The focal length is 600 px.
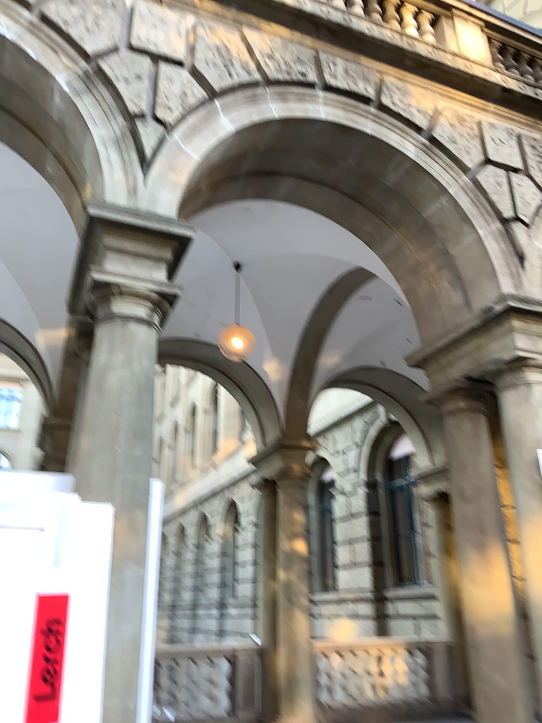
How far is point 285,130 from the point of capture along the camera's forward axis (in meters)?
4.54

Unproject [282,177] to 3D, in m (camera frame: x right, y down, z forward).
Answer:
(0.10, -1.41, 4.82)

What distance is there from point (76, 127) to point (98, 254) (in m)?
1.00

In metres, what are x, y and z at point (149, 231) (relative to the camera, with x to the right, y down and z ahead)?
(-0.70, -0.71, 3.48)

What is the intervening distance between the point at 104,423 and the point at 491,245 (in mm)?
3302

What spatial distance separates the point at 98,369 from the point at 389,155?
9.59ft

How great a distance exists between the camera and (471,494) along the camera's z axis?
473 centimetres

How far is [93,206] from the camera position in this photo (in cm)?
360

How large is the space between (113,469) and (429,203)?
3.28m

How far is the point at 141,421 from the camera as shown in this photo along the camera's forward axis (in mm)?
3182

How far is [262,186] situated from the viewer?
191 inches

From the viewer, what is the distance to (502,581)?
443 cm

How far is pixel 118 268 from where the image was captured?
134 inches

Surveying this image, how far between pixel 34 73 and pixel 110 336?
185 centimetres

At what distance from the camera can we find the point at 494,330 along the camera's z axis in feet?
15.2

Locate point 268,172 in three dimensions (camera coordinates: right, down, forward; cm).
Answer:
(-1, -144, 476)

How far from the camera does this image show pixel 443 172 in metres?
4.82

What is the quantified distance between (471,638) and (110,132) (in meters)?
4.33
